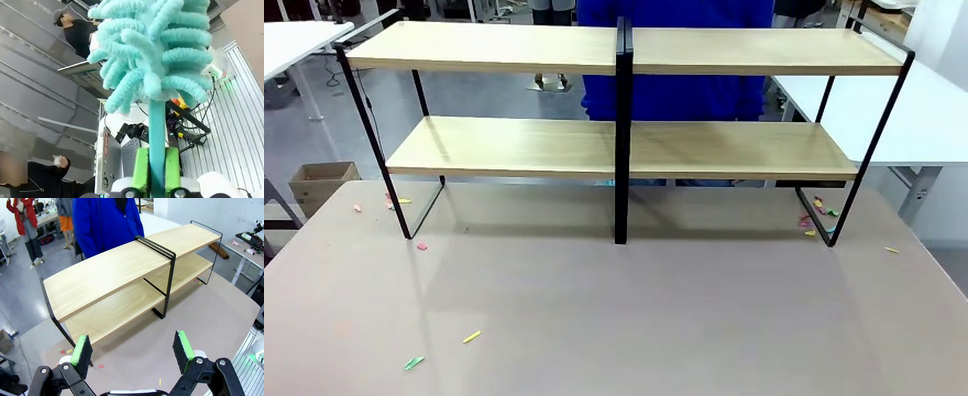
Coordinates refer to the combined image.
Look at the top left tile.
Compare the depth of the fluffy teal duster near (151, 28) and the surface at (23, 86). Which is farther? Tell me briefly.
The surface at (23, 86), by depth.
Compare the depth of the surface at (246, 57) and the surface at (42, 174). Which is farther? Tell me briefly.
The surface at (42, 174), by depth.
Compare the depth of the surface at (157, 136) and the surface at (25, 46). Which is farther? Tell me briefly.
The surface at (25, 46), by depth.
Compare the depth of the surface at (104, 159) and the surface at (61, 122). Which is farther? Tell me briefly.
The surface at (61, 122), by depth.
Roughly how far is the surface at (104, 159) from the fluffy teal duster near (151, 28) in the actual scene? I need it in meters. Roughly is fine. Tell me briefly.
Around 1.0 m.
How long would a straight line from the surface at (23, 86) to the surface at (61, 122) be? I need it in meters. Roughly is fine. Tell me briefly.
roughly 0.8 m
